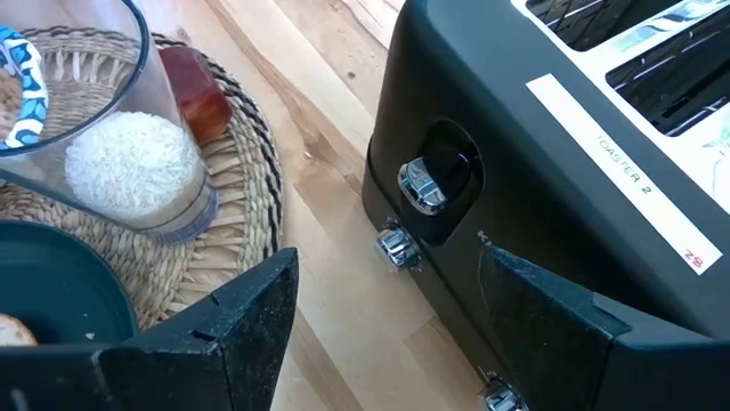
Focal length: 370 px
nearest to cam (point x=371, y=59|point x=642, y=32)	point x=642, y=32
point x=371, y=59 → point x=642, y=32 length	22.7 cm
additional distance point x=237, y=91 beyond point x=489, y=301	19.7 cm
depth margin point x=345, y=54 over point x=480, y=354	14.1 cm
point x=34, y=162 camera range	12.6 cm
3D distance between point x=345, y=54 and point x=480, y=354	26.9 cm
